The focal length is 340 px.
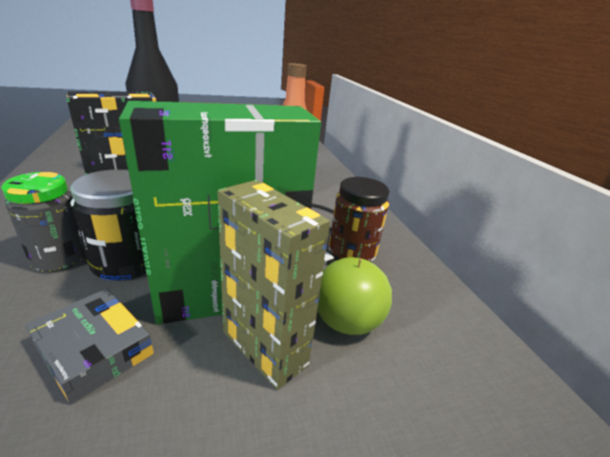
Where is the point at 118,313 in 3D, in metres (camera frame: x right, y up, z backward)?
(-0.183, -0.084, -0.338)

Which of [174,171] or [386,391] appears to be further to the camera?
[386,391]

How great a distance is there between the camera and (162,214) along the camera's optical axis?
0.305 metres

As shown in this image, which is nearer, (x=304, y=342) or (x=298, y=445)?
(x=298, y=445)

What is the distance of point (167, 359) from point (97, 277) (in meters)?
0.164

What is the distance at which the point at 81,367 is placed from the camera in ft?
0.934

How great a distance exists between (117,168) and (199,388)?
292 millimetres

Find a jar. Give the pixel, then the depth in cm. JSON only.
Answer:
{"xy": [44, 220], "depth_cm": 38.5}

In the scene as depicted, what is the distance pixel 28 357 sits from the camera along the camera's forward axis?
1.050 feet

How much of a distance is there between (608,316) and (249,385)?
516 mm

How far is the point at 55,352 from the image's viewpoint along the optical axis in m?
0.295

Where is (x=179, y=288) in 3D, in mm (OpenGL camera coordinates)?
(-128, -61, -351)

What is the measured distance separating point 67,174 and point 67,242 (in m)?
0.322

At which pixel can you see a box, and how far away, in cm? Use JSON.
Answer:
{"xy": [90, 343], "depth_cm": 30.6}

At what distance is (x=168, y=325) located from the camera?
14.49 inches

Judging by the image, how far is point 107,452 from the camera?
25.8 centimetres

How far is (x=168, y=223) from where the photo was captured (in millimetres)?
311

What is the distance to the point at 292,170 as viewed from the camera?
1.054ft
